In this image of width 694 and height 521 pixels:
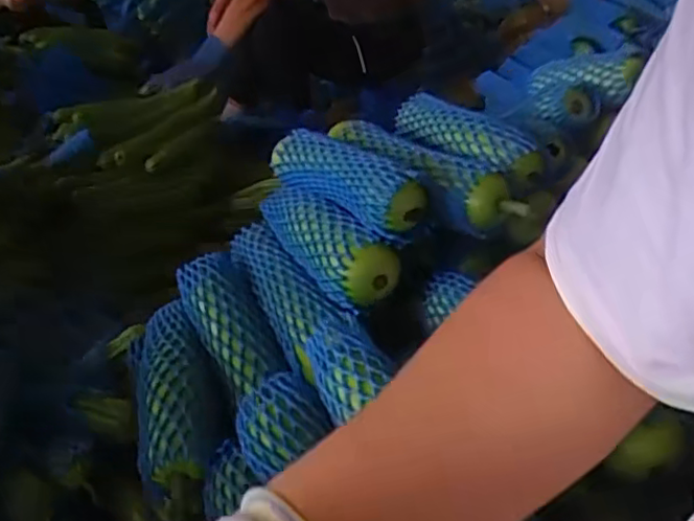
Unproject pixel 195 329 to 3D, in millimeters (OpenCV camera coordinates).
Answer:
(-149, 68, 669)

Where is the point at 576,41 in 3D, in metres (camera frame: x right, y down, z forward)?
(0.421, -0.402, 1.198)

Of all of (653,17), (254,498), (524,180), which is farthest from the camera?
(653,17)

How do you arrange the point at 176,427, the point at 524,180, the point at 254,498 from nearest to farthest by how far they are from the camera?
the point at 254,498, the point at 176,427, the point at 524,180

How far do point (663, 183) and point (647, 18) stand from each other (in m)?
1.18

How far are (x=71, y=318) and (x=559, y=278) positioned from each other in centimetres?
88.3

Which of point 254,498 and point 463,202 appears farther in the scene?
point 463,202

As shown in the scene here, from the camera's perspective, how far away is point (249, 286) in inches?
26.83

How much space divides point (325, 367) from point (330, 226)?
0.17 meters

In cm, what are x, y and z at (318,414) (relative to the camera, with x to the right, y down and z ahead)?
(-2.2, 11.7, 50.8)

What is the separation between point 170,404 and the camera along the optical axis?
23.42 inches

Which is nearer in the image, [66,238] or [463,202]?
[463,202]

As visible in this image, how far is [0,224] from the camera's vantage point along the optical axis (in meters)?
1.19

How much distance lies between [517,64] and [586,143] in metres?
0.61

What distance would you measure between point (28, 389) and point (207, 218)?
62.7cm

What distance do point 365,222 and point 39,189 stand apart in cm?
85.1

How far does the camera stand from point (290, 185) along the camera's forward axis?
72.6cm

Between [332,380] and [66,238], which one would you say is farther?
[66,238]

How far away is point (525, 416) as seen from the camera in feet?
0.90

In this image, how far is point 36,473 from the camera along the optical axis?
0.60 meters

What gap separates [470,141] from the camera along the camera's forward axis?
0.67 metres

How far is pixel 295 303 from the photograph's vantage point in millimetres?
637

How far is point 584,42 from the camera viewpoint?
1186 millimetres
